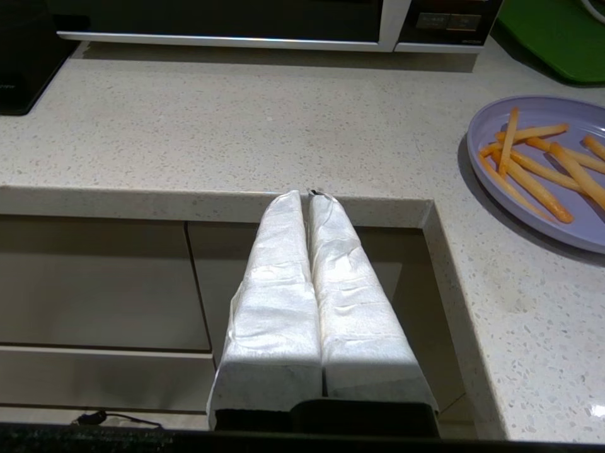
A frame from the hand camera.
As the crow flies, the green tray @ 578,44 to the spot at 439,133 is 30.1 centimetres.
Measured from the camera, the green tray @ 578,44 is 55.5 centimetres away.
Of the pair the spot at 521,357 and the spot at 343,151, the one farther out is the spot at 343,151.
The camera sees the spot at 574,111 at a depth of 43.4 centimetres.
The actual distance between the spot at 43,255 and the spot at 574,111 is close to 58.1 centimetres.
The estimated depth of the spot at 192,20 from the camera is 43.7 centimetres.
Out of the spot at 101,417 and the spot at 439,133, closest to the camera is the spot at 439,133.
